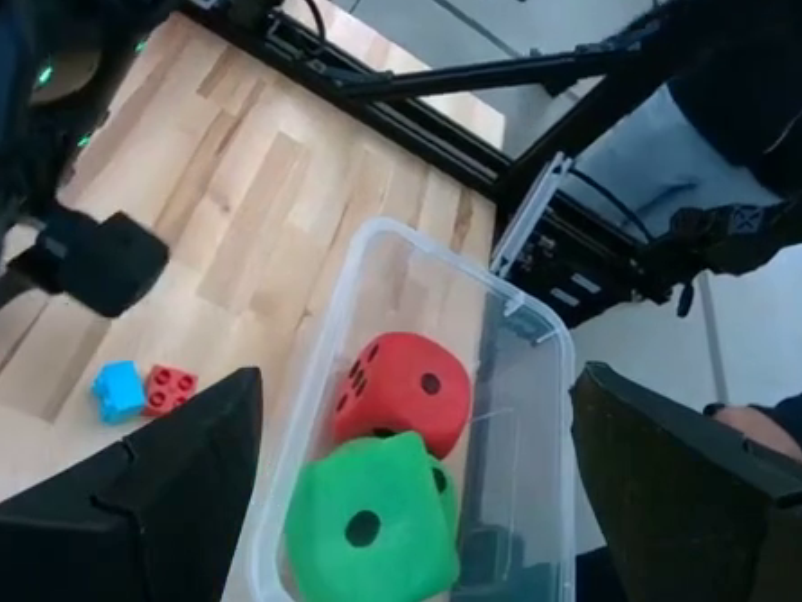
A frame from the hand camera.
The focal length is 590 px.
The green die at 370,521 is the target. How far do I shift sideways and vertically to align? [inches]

Left: 0 inches / down: 6 inches

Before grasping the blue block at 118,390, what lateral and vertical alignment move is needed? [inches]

Left: 7 inches / down: 5 inches

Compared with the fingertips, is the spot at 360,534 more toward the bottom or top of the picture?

Bottom

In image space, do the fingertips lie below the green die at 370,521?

No

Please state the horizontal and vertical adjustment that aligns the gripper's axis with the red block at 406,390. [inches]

Right: 1 inch / down: 6 inches

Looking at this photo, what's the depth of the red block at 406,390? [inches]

~17 inches

